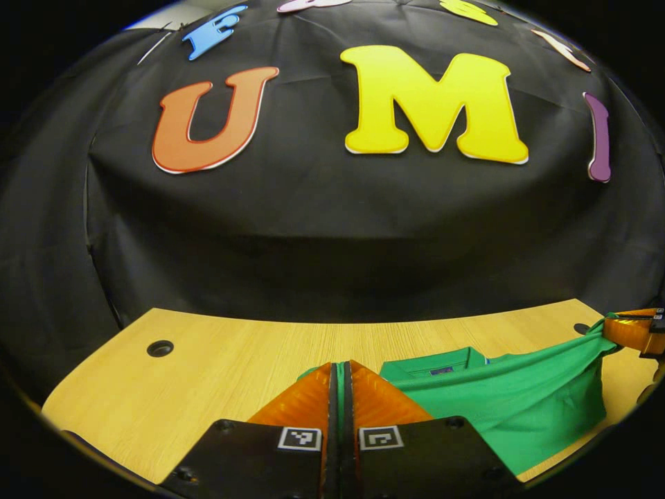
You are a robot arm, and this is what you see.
Tell me the distance from the viewpoint to the spot at 233,365. In millimeters, please. Approximately 255mm.
Which of these two is further from the camera: the plain wooden table at pixel 231,353, the black cloth wall at pixel 342,229? The black cloth wall.
distance the black cloth wall at pixel 342,229 and the spot at 268,120
In millimeters, please. Approximately 288mm.
Give the depth of the spot at 197,388 relative to the camera. In millimeters, please. Approximately 196mm.
What's the distance from my viewpoint to the spot at 392,263, in millimeters? Approximately 401mm.
